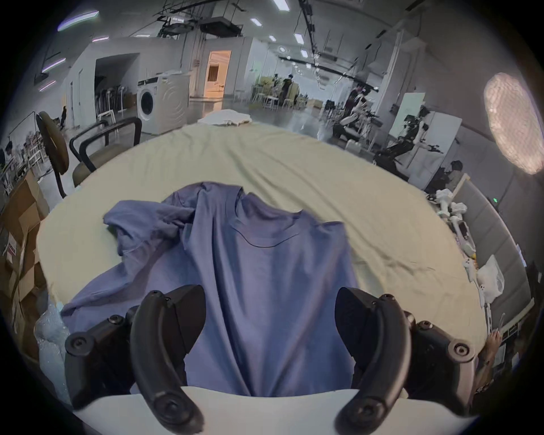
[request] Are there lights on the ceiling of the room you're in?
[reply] Yes, there are.
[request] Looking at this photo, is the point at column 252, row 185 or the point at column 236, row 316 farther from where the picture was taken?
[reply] point at column 252, row 185
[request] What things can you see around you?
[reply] I can see a long-sleeved shirt, a large cloth-covered surface, a chair, a white washing machine, cardboard boxes and my black grippers.
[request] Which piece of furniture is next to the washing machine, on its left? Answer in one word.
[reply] Chair
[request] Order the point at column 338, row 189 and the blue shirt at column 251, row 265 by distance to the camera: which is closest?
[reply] blue shirt
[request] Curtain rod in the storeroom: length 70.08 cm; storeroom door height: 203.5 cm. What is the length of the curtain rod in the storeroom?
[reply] 70.08 cm
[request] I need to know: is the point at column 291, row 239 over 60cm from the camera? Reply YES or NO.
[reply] NO
